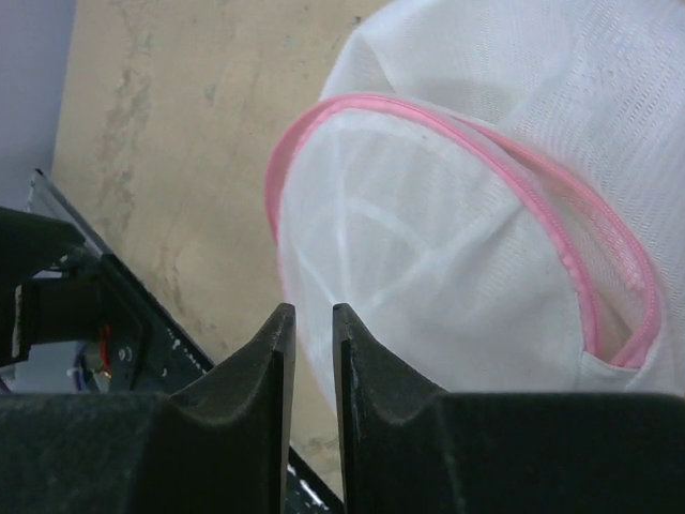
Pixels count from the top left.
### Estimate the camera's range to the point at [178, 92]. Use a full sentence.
From the viewpoint of this photo, the point at [178, 92] is 37.5 centimeters away.

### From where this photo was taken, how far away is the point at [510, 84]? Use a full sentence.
The point at [510, 84] has a depth from the camera of 15.5 centimeters.

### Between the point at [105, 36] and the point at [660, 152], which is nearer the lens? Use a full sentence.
Of the point at [660, 152] and the point at [105, 36], the shallower in depth is the point at [660, 152].

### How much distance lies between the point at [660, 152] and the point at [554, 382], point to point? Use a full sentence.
Between the point at [660, 152] and the point at [554, 382], the distance is 7.2 centimeters.

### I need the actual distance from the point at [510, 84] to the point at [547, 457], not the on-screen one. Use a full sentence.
As the crow flies, the point at [510, 84] to the point at [547, 457] is 14.7 centimeters.

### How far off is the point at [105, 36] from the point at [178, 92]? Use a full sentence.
Measured point to point, the point at [178, 92] and the point at [105, 36] are 17.9 centimeters apart.

